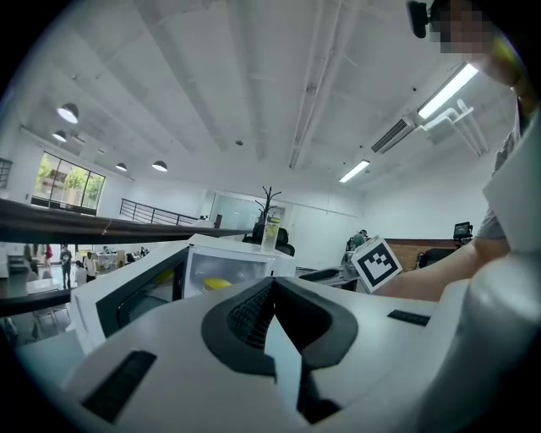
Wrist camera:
How big is the depth gap between point (254, 155) and the corn at pixel (217, 284), in metres? Tell me briefly.
The difference in camera distance, point (254, 155) minus the corn at pixel (217, 284), is 3.60 m.
What is the distance between the camera and point (227, 149), in metres? Tell me briefly.
The distance from the camera to point (227, 149) is 4.01 m.
Could you work out the distance between the corn at pixel (217, 284) and point (335, 226), in metres? Tell me briefly.
The distance separating the corn at pixel (217, 284) and point (335, 226) is roughly 4.31 m.
In this picture, how far from the camera is point (252, 188), in metres? Tell me briefly.
Along the camera's viewing axis, point (252, 188) is 4.26 m out.
How much further away from here is point (154, 203) than point (235, 243), in metres? Tell me briefly.
Point (154, 203) sits deeper in the scene than point (235, 243), by 3.58 m.
I'm wondering how far point (284, 167) is from point (227, 149). Measure in metres. Tell me briefly.
The distance from point (227, 149) to point (284, 167) is 2.08 m.
